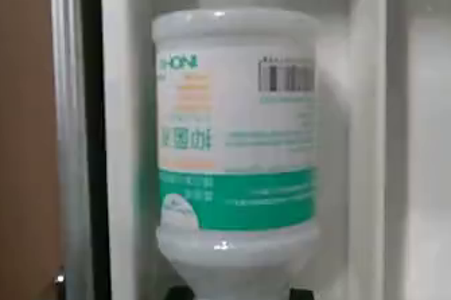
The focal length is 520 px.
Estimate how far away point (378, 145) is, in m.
0.152
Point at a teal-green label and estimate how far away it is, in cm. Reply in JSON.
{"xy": [206, 201], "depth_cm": 12.5}
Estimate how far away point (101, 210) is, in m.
0.136
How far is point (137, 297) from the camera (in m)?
0.139
